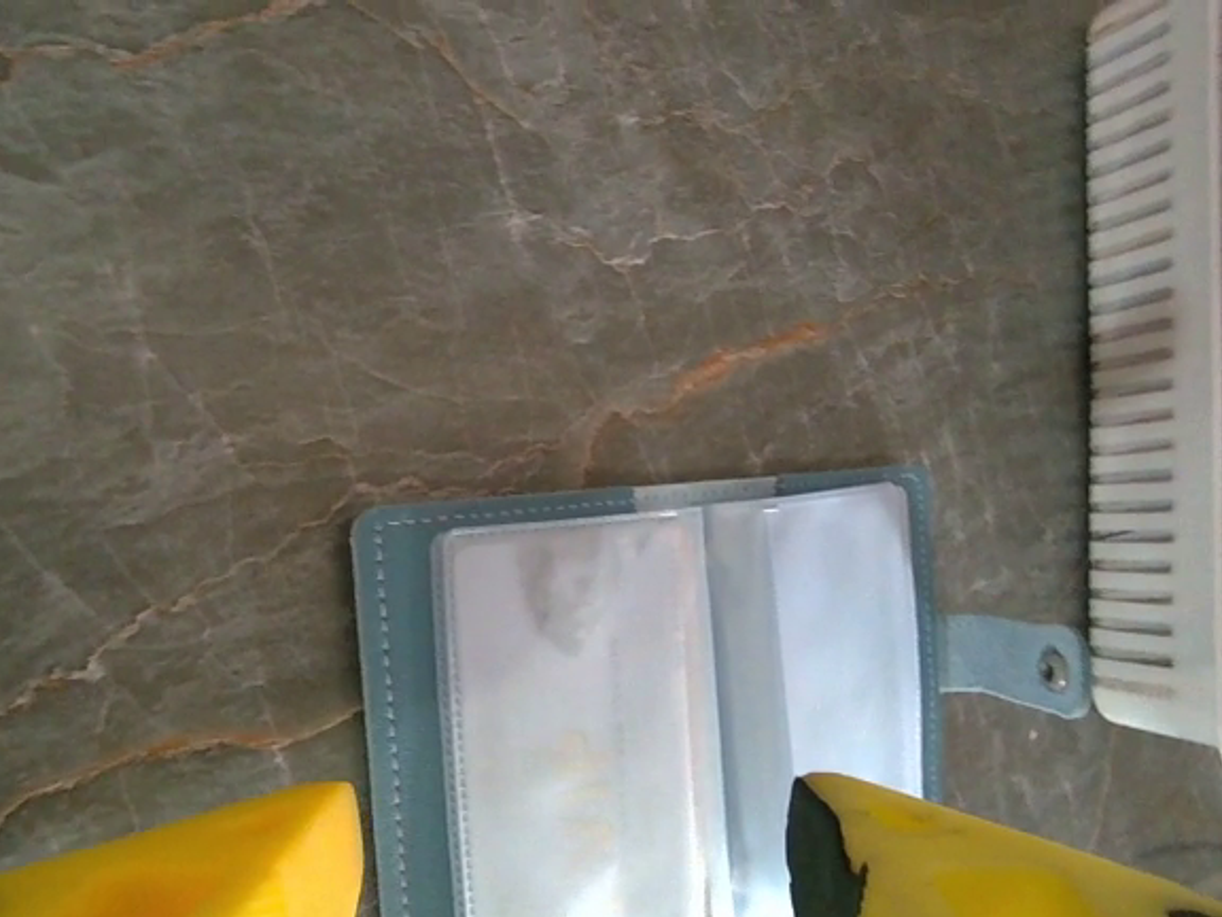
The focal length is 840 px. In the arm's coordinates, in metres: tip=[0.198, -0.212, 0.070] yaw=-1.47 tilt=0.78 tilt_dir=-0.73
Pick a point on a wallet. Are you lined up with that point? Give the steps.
Wallet: at (607, 673)
Spot straight below the gripper: (377, 735)
Offset right in the picture ≈ 0.044 m
Offset up in the picture ≈ 0.007 m
Picture right, in the arm's axes = (cos(yaw), sin(yaw)) = (cos(-1.47), sin(-1.47)) = (0.101, -0.995)
Picture up, in the arm's axes = (-sin(yaw), cos(yaw)) = (0.995, 0.101)
Move = offset right * picture right + offset up * picture up = 0.044 * (0.101, -0.995) + 0.007 * (0.995, 0.101) = (0.011, -0.043) m
New position = tip + move = (0.198, -0.212) + (0.011, -0.043) = (0.209, -0.255) m
Distance to move = sqrt(0.011^2 + (-0.043)^2) = 0.044 m
Lined up (within 0.02 m)? 0.044 >= 0.02, so no
